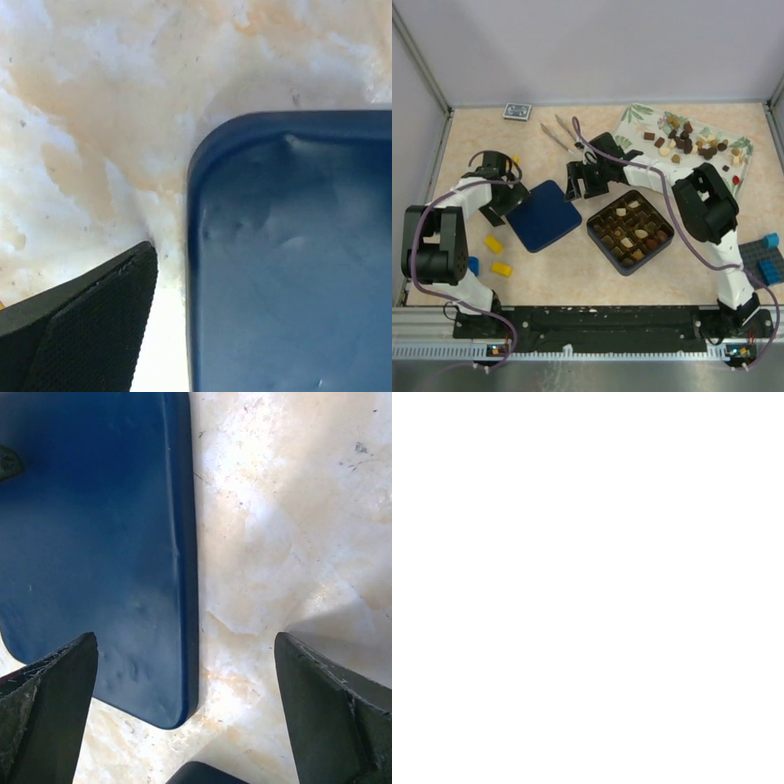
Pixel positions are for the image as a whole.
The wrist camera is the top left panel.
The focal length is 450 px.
Query: How far back from the lens is the dark blue lid at pixel (337, 285)? Give it in cm. Format: JSON
Result: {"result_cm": 15.4}
Query: Does pixel (66, 353) fall at a range of less than 20 centimetres from the camera? Format: JSON
Result: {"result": true}
Query: If I'm looking through this camera, how far away is pixel (204, 195)? Give it in cm. Format: JSON
Result: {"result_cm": 13.7}
Query: Looking at this photo, what's the depth of pixel (100, 11)? Give it in cm. Format: JSON
Result: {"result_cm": 11.8}
Query: Not the pixel distance, the real one: how far is pixel (100, 11) from the dark blue lid at pixel (337, 285)? Give it in cm. Format: JSON
Result: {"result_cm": 11.3}
Query: Find the distance between pixel (30, 188) and pixel (62, 178). Give it in cm. Format: JSON
Result: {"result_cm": 1.0}
Query: Given pixel (23, 359) and pixel (237, 203), return the one closer to the camera. Format: JSON
Result: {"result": "pixel (23, 359)"}
Query: Please report the distance between the lens and pixel (62, 178). Give it in cm. Format: JSON
Result: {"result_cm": 14.4}
